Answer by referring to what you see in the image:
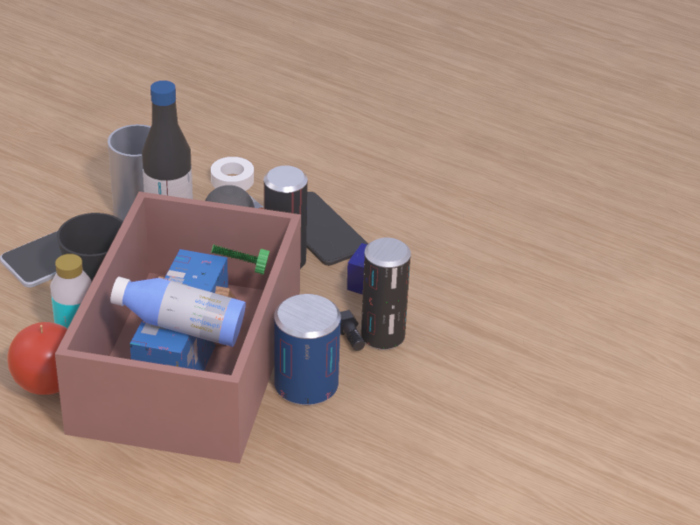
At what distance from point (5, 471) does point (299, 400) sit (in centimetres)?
33.3

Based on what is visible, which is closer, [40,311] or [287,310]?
[287,310]

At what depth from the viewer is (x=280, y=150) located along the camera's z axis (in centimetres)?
219.0

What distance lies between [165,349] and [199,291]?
7.3 cm

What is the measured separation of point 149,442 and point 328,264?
1.244ft

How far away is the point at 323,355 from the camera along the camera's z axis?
5.733 ft

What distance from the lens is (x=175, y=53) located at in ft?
7.809

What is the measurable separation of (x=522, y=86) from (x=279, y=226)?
0.610 metres

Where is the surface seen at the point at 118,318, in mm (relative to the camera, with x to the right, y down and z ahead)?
(-273, 67, 1859)

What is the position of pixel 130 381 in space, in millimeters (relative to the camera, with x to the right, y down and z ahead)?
(-233, 126, 1674)

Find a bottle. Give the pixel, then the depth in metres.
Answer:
(182, 308), 1.711 metres

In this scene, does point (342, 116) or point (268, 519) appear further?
point (342, 116)

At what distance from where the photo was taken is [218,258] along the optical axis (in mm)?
1844

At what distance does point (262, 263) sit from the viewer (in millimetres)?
1834

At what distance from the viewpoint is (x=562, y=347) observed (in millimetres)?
1884

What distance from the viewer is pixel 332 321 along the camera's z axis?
5.711ft

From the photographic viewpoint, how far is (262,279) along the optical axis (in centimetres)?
193.7

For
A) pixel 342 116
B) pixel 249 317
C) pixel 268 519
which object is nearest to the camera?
pixel 268 519
